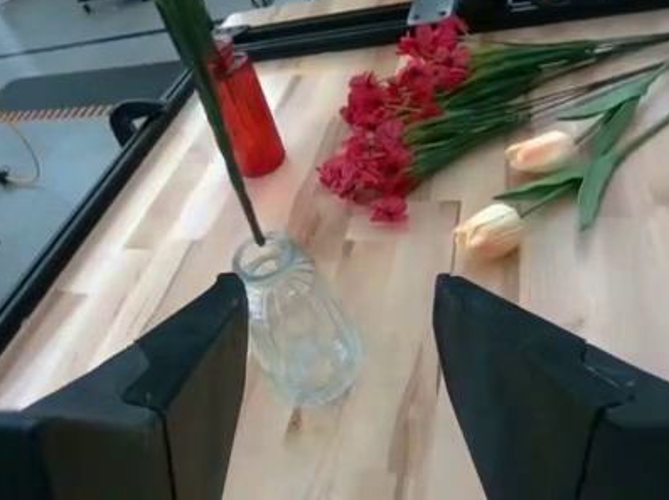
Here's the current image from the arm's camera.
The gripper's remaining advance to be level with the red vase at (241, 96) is 0.404m.
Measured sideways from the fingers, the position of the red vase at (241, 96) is 0.058m to the left.
